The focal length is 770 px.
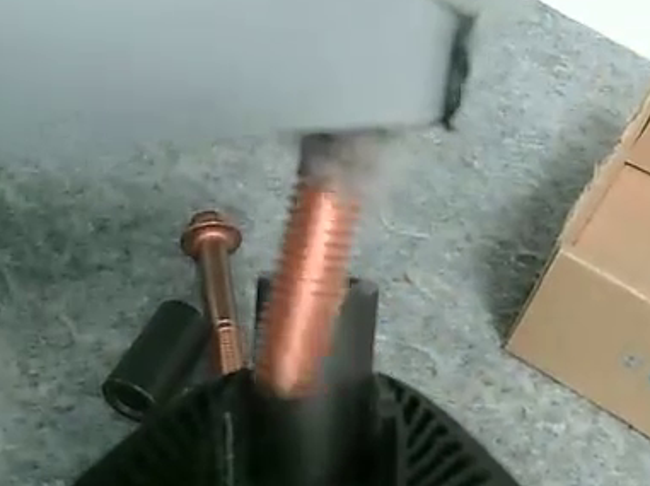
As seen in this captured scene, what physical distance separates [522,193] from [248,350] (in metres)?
0.152

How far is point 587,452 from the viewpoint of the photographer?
241mm

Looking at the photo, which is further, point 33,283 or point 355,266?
point 355,266

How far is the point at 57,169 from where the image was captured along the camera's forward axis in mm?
287

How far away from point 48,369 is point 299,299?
14.3cm

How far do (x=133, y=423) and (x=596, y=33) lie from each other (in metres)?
0.368

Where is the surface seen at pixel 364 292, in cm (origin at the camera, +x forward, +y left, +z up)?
(11.9, -0.6, -0.8)

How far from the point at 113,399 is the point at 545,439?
133 millimetres

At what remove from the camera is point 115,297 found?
0.251 metres

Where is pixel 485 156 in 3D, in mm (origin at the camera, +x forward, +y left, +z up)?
(347, -73, 39)

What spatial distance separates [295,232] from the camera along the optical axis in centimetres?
10.8

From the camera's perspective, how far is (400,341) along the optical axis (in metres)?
0.259

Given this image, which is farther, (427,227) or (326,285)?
(427,227)

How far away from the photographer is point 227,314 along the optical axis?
0.244m

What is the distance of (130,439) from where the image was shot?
0.105 metres

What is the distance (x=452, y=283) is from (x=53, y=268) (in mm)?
140

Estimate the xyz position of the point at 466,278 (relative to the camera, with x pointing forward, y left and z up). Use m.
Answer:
(0.287, -0.053, -0.013)

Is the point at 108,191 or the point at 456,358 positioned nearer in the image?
the point at 456,358

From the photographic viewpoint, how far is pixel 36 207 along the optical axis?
273 millimetres

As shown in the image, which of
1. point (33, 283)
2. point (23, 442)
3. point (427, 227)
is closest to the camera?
point (23, 442)

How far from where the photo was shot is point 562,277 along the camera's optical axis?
0.766ft

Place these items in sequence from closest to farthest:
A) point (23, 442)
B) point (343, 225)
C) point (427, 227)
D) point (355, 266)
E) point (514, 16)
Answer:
point (343, 225) → point (23, 442) → point (355, 266) → point (427, 227) → point (514, 16)

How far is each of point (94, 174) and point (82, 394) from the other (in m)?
0.097
